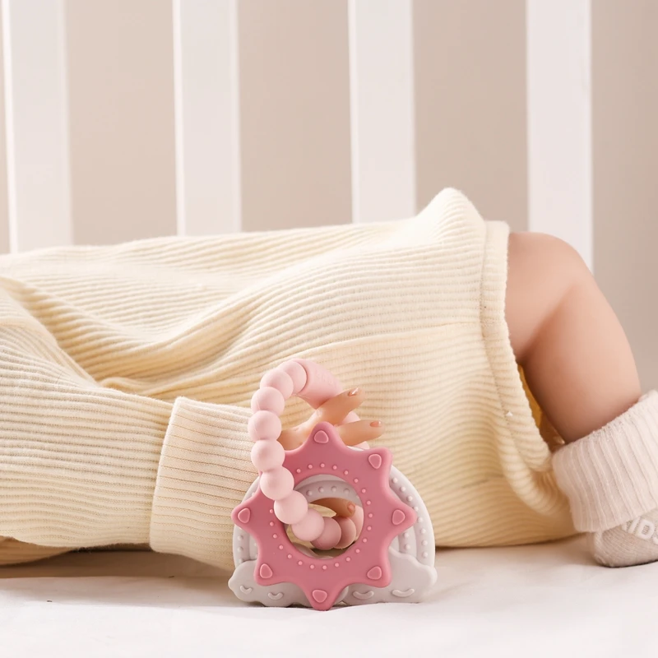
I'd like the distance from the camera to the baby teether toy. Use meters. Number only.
0.512

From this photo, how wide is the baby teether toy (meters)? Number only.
0.076

